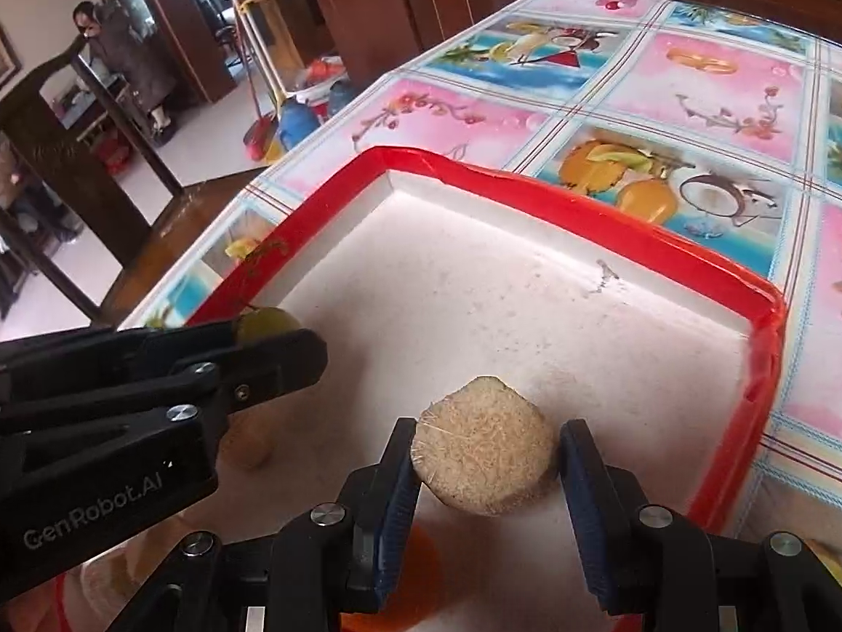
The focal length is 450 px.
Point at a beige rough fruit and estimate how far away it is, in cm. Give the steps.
Pixel: (483, 444)
Endpoints: (434, 493), (536, 408)
Size in the image = sqrt((536 - 434)^2 + (493 - 408)^2) = 133 px
True size ≈ 3.2 cm
Distance from the camera = focal length * true size / size in the image = 450 * 3.2 / 133 = 10.8 cm
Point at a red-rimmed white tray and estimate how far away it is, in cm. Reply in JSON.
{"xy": [435, 273], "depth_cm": 18.8}
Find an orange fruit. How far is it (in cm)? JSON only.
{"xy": [415, 598], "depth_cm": 9.7}
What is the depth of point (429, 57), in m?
0.312
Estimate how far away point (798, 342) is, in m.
0.139
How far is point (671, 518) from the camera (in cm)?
7.5
